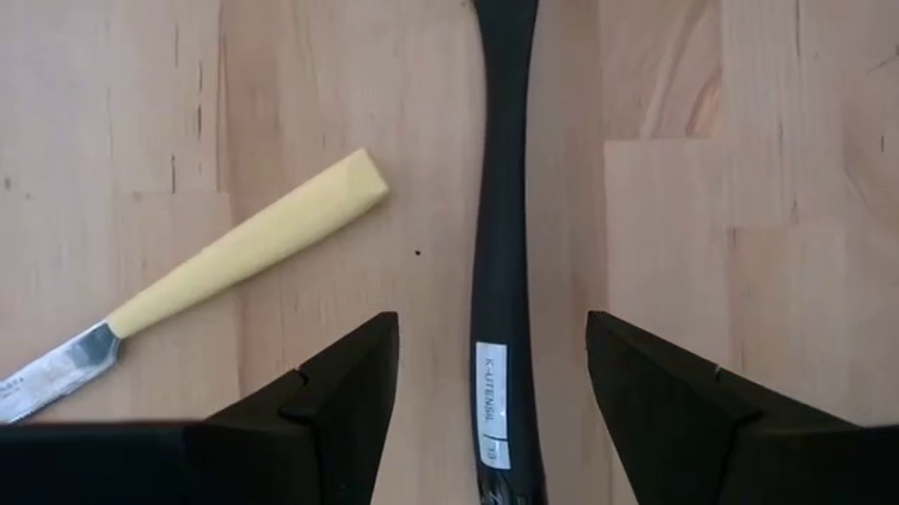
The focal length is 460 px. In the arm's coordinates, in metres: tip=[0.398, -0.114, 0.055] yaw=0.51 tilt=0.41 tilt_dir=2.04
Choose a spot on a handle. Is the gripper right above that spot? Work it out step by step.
Handle: at (507, 240)
Spot straight below the gripper: (483, 322)
Offset right in the image ~ 0.009 m
Offset up in the image ~ 0.026 m
Image right, in the arm's axes = (cos(yaw), sin(yaw)) = (cos(0.51), sin(0.51)) = (0.873, 0.488)
Image up, in the arm's axes = (-sin(yaw), cos(yaw)) = (-0.488, 0.873)
Move = offset right * image right + offset up * image up = 0.009 * (0.873, 0.488) + 0.026 * (-0.488, 0.873) = (-0.005, 0.027) m
Target = tip + move = (0.398, -0.114) + (-0.005, 0.027) = (0.393, -0.087) m
Length of the move = sqrt((-0.005)**2 + 0.027**2) = 0.027 m
Lined up (within 0.02 m)? 0.027 >= 0.02, so no
